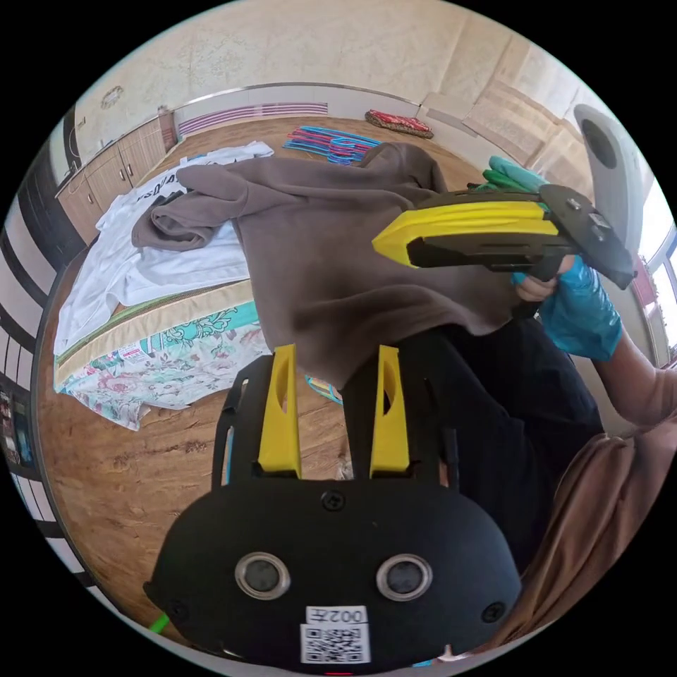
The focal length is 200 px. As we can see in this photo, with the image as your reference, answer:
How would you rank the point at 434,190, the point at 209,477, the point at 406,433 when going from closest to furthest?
1. the point at 406,433
2. the point at 434,190
3. the point at 209,477

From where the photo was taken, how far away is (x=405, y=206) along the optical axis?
13.05 inches

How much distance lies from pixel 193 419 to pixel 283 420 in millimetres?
866

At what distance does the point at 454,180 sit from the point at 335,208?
812mm

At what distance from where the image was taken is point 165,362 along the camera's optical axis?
10.30 inches

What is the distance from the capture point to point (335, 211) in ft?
0.989

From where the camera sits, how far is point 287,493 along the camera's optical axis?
4.7 cm

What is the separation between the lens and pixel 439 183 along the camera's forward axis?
353 mm

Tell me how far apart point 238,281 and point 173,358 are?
176mm

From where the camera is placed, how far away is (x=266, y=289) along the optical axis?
9.10 inches

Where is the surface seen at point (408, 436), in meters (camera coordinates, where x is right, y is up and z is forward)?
(0.026, -0.035, 0.069)

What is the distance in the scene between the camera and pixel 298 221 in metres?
0.274

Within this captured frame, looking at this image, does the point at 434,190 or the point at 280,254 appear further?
the point at 434,190

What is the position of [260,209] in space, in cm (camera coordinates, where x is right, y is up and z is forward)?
(-13.3, 22.4, 26.9)

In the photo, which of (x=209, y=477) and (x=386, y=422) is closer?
(x=386, y=422)

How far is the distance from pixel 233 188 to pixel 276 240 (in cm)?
13.1

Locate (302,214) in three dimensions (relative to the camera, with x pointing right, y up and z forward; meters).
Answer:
(-0.062, 0.211, 0.281)

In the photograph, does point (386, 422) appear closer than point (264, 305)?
Yes

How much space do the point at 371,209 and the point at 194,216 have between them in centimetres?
30.2

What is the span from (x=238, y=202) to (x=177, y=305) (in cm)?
18.6

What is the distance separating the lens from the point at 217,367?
35.3 cm

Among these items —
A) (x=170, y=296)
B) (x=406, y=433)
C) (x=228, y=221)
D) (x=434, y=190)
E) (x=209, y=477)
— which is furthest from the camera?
(x=209, y=477)

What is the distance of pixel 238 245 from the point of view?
0.271 m
